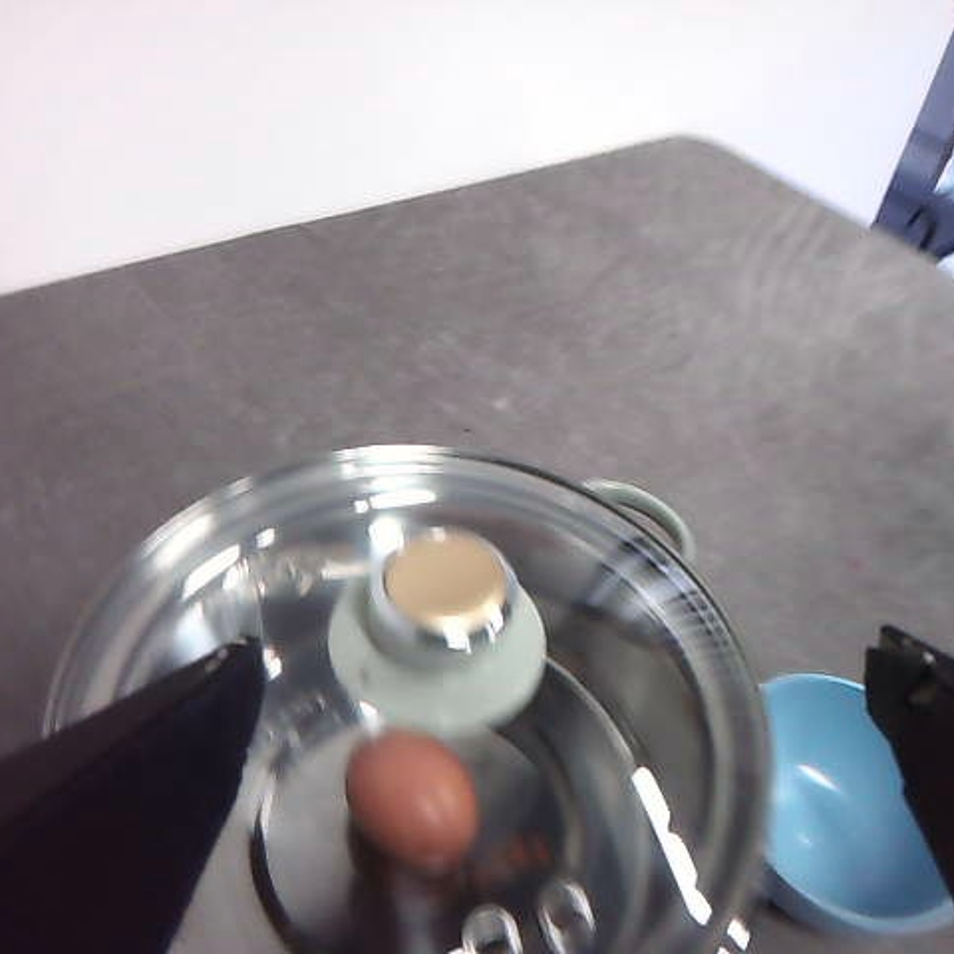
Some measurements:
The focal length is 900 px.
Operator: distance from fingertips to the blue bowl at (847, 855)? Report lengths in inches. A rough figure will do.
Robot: 14 inches, roughly.
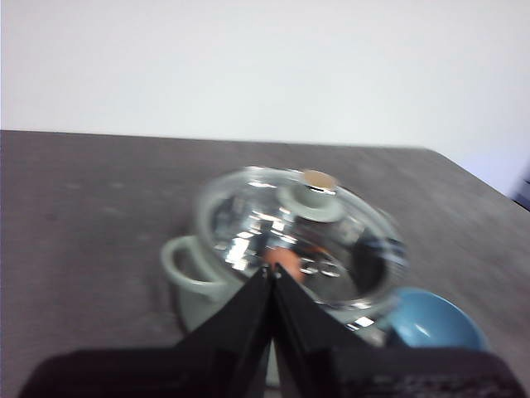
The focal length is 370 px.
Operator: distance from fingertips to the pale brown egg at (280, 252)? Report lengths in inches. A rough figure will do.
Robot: 12 inches, roughly.
